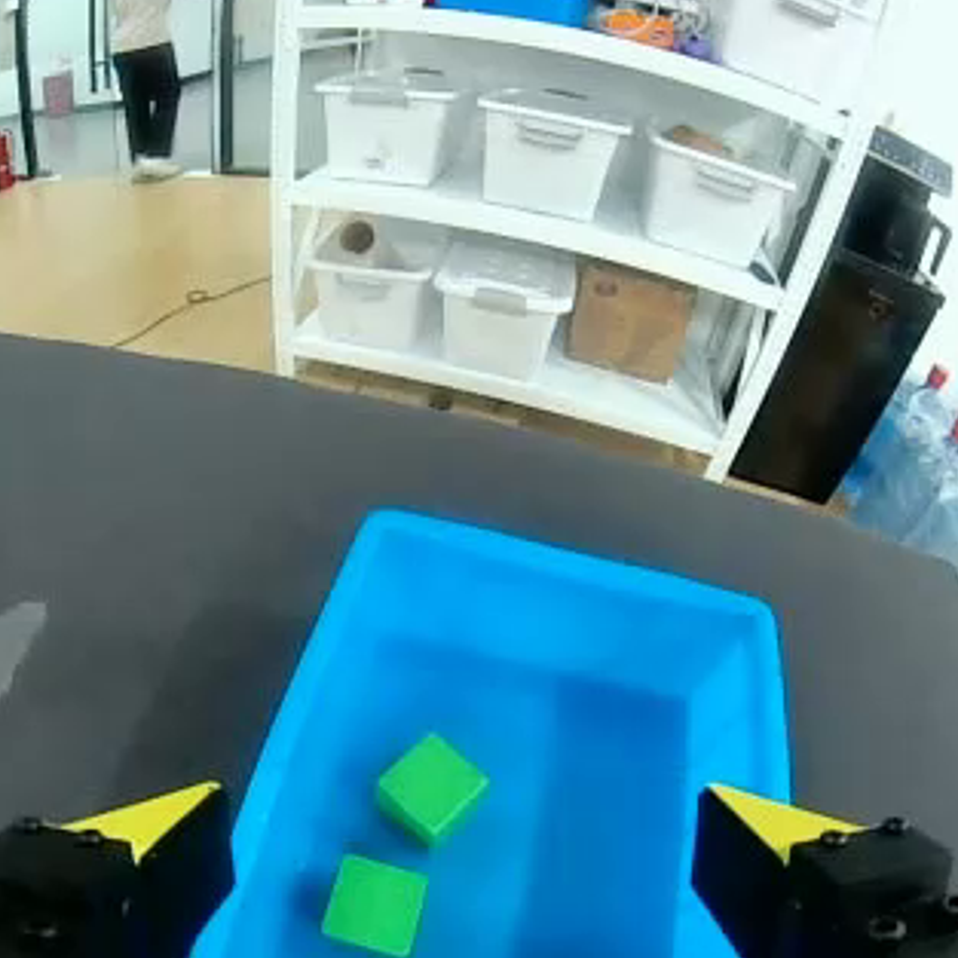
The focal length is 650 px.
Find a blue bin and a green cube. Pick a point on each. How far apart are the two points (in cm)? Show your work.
Blue bin: at (604, 684), depth ≈ 28.9 cm
Green cube: at (426, 791), depth ≈ 22.8 cm
Gap in the image plane ≈ 8.1 cm
Depth gap = 28.9 - 22.8 = 6.1 cm
Distance = √(gap in the image plane² + depth gap²) = √(8.1² + 6.1²) = 10.1 cm
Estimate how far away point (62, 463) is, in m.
0.339
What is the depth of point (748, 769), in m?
0.214
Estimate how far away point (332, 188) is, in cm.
114.2
